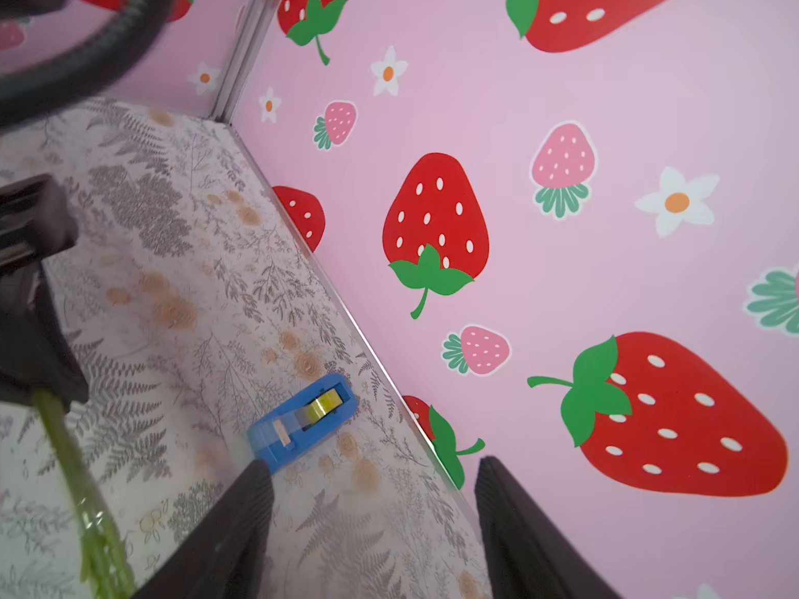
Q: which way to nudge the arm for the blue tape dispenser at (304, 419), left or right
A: Relative to the gripper, the blue tape dispenser at (304, 419) is on the left.
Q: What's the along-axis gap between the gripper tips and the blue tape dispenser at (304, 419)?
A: Moving straight along its axis, the tool tip reaches the level of the blue tape dispenser at (304, 419) after 0.209 metres.
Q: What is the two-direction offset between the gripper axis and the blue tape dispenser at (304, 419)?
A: The alignment correction needed for the blue tape dispenser at (304, 419) in the end effector's frame is 0.079 metres to the left and 0.199 metres down.
